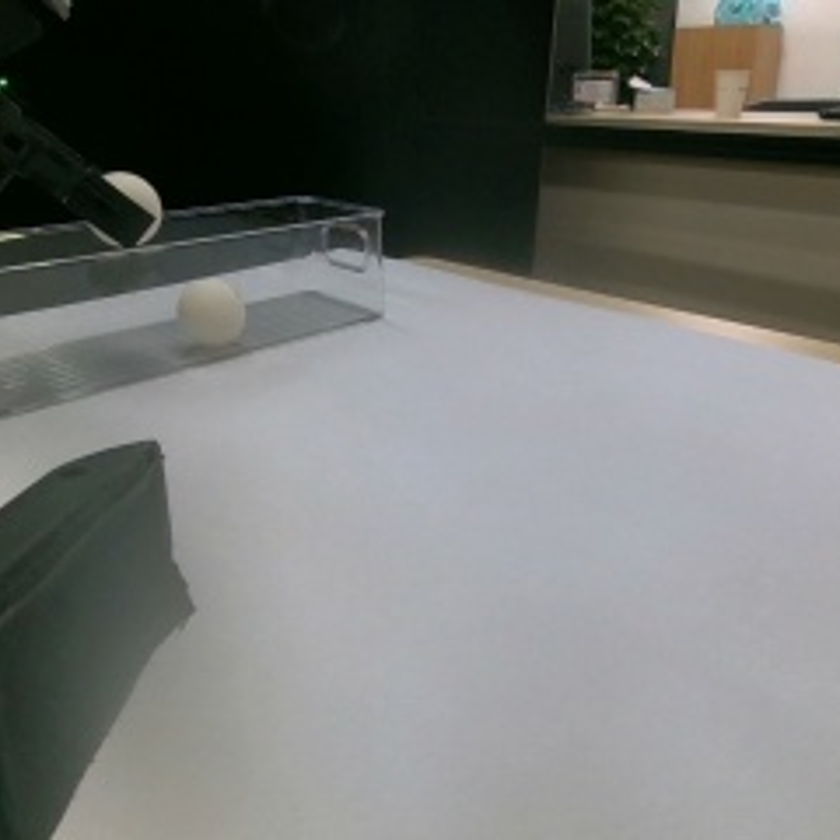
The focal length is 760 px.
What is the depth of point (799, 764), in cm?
18.2
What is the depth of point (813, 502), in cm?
29.5
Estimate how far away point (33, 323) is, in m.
0.371
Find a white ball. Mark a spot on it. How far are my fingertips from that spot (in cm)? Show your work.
Where the fingertips would meet: pixel (517, 463), depth ≈ 11.2 cm
White ball: pixel (215, 313), depth ≈ 43.6 cm
Forward = object depth - fingertip depth = 43.6 - 11.2 = 32.4 cm
Right of the fingertips ≈ -14.7 cm
Down from the fingertips ≈ -6.7 cm
Distance = √(forward² + right² + down²) = √(32.4² + (-14.7)² + (-6.7)²) = 36.2 cm
